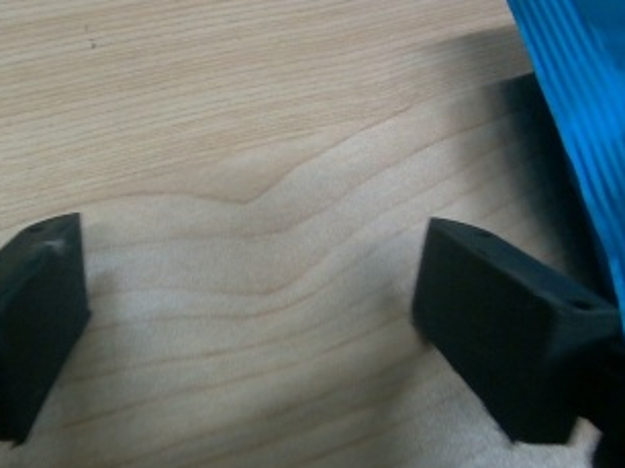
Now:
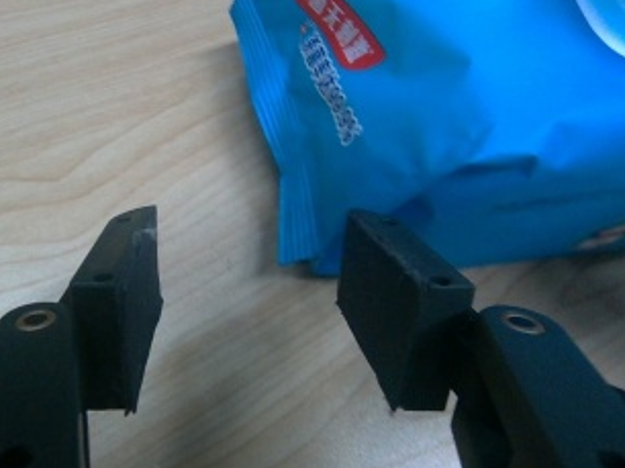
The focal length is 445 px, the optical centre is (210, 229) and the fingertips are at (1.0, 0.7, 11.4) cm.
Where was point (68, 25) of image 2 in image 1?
out of view
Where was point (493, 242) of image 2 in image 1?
out of view
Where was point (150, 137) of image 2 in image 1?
[367, 157]
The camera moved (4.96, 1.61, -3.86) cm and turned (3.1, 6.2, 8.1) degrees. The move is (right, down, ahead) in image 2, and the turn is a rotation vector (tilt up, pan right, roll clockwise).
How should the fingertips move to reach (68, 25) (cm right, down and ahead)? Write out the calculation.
Match in image 1: out of view, so can't triangulate
Depth by eye ≈ 19.7 cm
Right of the camera = (x - centre x) · depth / focal length = (68 - 210) · 19.7 / 445 = -6.3 cm
Down from the camera = (y - centre y) · depth / focal length = (25 - 229) · 19.7 / 445 = -9.0 cm
Offset = (right, down, depth) - fingertips = (-6.3, -9.0, 19.7) - (1.0, 0.7, 11.4) = (-7.3, -9.7, 8.3) cm
Would closing now pinch that exact spot? no
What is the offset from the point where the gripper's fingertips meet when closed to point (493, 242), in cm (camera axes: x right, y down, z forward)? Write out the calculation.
Match in image 1: out of view, so can't triangulate
Depth by eye ≈ 11.7 cm
Right of the camera = (x - centre x) · depth / focal length = (493 - 210) · 11.7 / 445 = 7.4 cm
Down from the camera = (y - centre y) · depth / focal length = (242 - 229) · 11.7 / 445 = 0.3 cm
Offset = (right, down, depth) - fingertips = (7.4, 0.3, 11.7) - (1.0, 0.7, 11.4) = (6.4, -0.4, 0.3) cm
Would closing now pinch that exact spot? no
